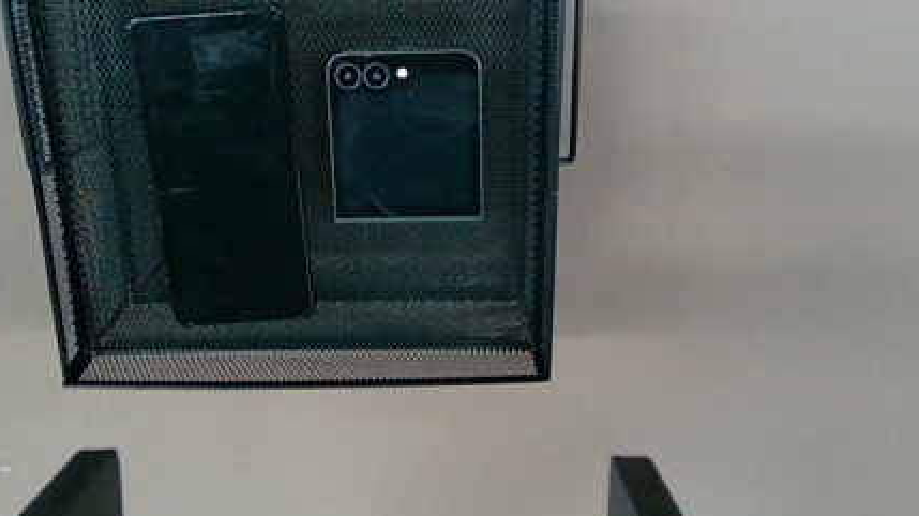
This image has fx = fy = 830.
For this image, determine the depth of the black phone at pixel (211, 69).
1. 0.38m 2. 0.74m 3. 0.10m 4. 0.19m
1. 0.38m

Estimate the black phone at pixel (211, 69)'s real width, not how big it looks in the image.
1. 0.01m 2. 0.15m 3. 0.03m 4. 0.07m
4. 0.07m

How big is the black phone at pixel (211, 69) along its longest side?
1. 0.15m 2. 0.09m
1. 0.15m

